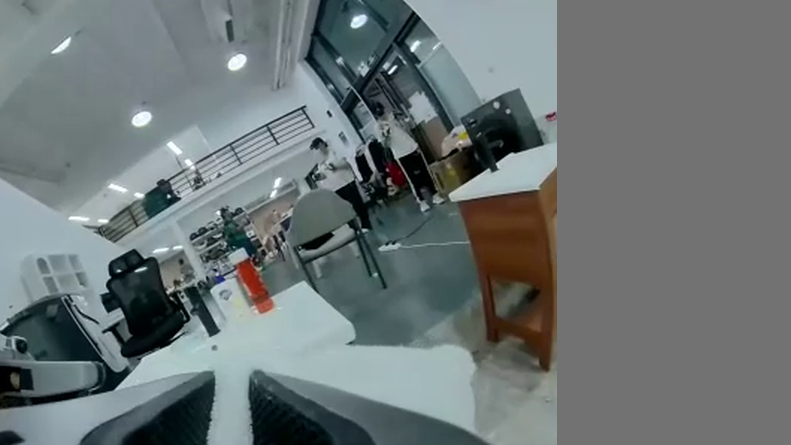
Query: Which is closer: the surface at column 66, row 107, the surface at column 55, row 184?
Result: the surface at column 66, row 107
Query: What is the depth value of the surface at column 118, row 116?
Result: about 503cm
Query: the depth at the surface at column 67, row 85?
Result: about 331cm
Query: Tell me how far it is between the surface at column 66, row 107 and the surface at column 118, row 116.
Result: about 146cm
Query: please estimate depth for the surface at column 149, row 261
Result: about 178cm
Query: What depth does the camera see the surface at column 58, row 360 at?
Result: about 84cm
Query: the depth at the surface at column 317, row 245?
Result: about 166cm
